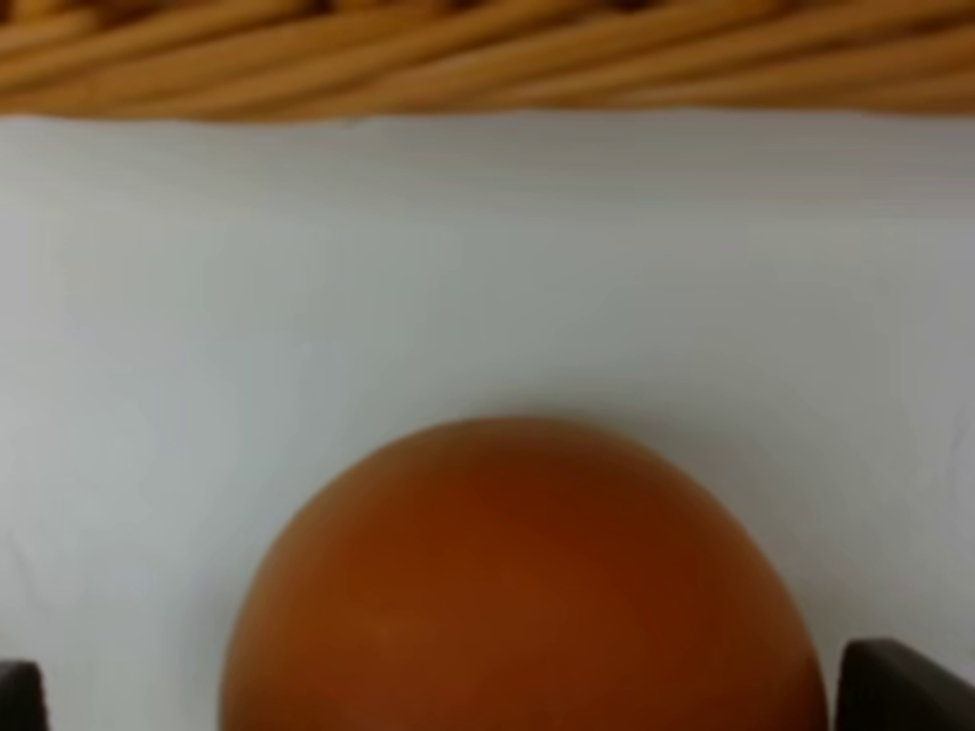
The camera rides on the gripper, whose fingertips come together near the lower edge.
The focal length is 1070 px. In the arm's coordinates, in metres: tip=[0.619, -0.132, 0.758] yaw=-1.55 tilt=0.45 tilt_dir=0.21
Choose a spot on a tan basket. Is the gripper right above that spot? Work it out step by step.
Tan basket: pixel (257, 61)
Spot straight below the gripper: (443, 709)
Offset right in the image: about -0.018 m
Offset up in the image: about 0.066 m
Image right, in the arm's axes = (cos(yaw), sin(yaw)) = (cos(-1.55), sin(-1.55)) = (0.021, -1.000)
Image up, in the arm's axes = (-sin(yaw), cos(yaw)) = (1.000, 0.021)
Move = offset right * image right + offset up * image up = -0.018 * (0.021, -1.000) + 0.066 * (1.000, 0.021) = (0.066, 0.019) m
Target = tip + move = (0.619, -0.132) + (0.066, 0.019) = (0.685, -0.113) m
Distance to move = sqrt(0.066^2 + 0.019^2) = 0.069 m
Lined up (within 0.02 m)? 0.069 >= 0.02, so no
